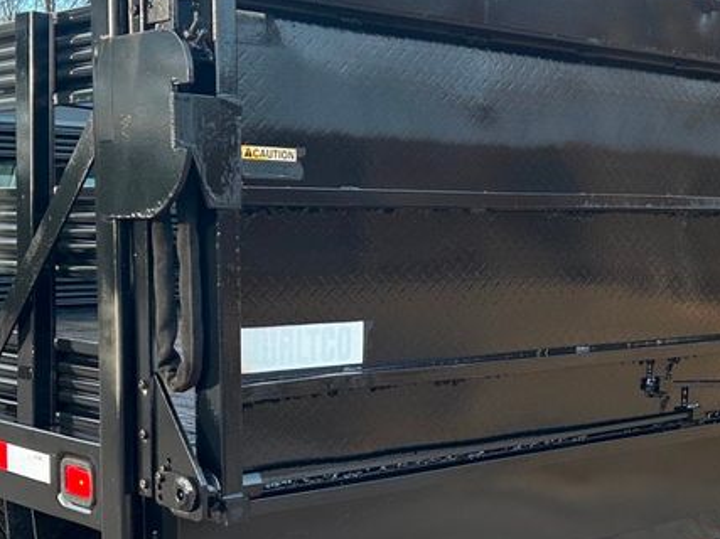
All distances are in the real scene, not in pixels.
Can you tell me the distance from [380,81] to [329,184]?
0.81ft

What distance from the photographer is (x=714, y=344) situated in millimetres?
3333

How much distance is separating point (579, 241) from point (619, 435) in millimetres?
504

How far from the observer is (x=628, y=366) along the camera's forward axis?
316 centimetres

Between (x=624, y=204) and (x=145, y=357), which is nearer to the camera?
(x=145, y=357)

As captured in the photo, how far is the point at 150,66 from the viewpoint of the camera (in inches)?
90.7

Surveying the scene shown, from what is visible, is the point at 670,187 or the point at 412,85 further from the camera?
the point at 670,187

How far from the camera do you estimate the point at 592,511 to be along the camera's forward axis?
317 centimetres

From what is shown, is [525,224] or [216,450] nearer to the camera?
[216,450]

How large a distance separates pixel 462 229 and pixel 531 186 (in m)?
0.23

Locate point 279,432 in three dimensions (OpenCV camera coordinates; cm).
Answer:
(-16, 32, 247)

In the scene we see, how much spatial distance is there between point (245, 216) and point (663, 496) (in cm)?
158

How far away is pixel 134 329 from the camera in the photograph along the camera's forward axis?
2.39 m

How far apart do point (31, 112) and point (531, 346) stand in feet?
3.98

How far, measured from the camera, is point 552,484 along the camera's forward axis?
3043mm

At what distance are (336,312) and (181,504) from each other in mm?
506

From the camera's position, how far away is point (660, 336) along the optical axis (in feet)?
10.6

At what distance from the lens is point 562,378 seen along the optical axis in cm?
301

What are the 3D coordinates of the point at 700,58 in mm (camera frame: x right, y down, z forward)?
(830, -510, 3189)

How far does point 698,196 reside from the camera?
129 inches

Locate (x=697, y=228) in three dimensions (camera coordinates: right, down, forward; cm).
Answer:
(86, -10, 328)
